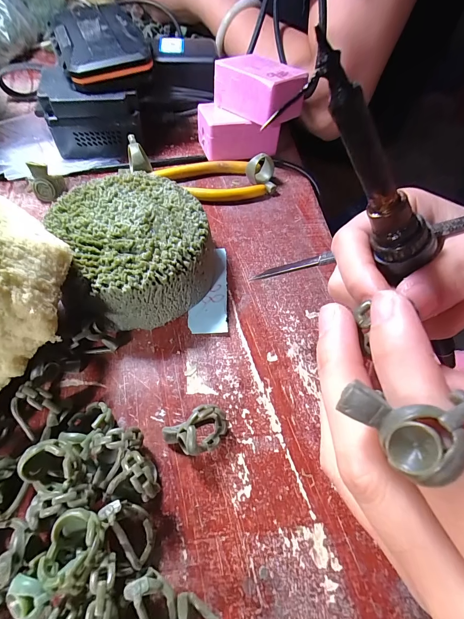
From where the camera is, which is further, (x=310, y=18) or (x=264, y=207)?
(x=310, y=18)

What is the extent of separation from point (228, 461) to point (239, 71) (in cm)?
29.1

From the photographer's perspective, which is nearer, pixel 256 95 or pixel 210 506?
pixel 210 506

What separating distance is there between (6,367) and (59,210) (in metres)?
0.10

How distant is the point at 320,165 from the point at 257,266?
1.145 ft

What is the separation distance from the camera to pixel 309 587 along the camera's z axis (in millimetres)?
131

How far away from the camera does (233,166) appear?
0.28 meters

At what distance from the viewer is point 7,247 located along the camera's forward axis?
0.13 metres

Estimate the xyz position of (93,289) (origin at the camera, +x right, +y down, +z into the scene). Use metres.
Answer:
(-0.076, -0.011, 0.161)

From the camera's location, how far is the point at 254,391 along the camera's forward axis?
176 millimetres

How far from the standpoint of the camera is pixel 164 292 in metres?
0.17

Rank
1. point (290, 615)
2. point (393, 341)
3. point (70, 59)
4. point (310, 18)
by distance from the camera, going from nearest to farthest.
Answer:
point (393, 341) → point (290, 615) → point (70, 59) → point (310, 18)

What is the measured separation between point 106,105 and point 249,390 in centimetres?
25.7

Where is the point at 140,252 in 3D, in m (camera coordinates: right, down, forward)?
(-0.053, -0.033, 0.170)

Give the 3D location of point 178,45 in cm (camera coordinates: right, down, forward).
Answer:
(-5.6, -27.8, 31.0)

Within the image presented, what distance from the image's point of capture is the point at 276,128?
10.50 inches

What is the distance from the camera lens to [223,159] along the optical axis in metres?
0.28

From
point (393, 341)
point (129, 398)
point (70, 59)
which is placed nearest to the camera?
point (393, 341)

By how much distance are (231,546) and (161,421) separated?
0.07 meters

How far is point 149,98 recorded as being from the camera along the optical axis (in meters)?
0.26

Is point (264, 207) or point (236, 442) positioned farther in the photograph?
point (264, 207)

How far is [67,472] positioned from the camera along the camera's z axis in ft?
0.42

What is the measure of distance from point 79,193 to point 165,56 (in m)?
0.21
